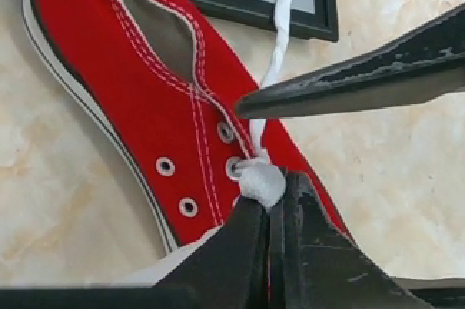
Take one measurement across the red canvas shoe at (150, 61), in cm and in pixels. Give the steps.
Real size ~ 6.4 cm
Edges: (83, 105), (208, 24)
Apparent size = sqrt((208 - 83)**2 + (105 - 24)**2) = 149 px
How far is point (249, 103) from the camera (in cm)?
16.4
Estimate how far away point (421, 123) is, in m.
0.406
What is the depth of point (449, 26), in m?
0.144
